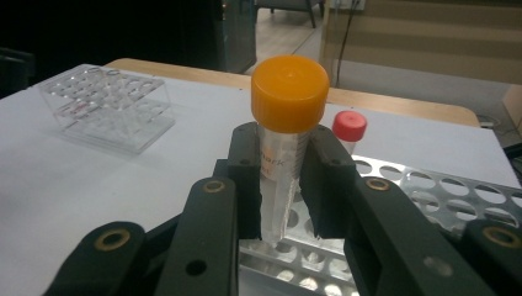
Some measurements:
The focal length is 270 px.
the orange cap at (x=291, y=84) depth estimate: 0.062 m.
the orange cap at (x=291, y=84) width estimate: 0.018 m.
